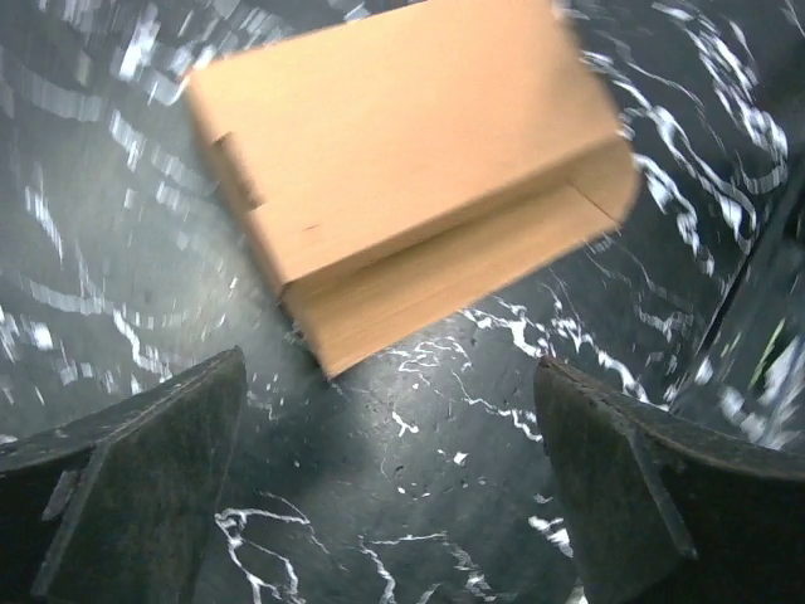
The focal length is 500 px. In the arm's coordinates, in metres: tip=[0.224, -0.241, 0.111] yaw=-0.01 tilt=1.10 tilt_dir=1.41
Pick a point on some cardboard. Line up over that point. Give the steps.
Cardboard: pixel (409, 156)
Going straight down, the gripper lands at: (336, 382)
Error right in the picture ≈ 0.017 m
Error up in the picture ≈ 0.089 m
Picture right, in the arm's axes = (cos(yaw), sin(yaw)) = (cos(-0.01), sin(-0.01)) = (1.000, -0.010)
Picture up, in the arm's axes = (-sin(yaw), cos(yaw)) = (0.010, 1.000)
Move = error right × picture right + error up × picture up = 0.017 × (1.000, -0.010) + 0.089 × (0.010, 1.000) = (0.018, 0.089) m
New position = tip + move = (0.224, -0.241) + (0.018, 0.089) = (0.242, -0.152) m
Distance to move = √(0.018² + 0.089²) = 0.091 m
Lined up to begin with (within 0.02 m)? 0.091 ≥ 0.02, so no
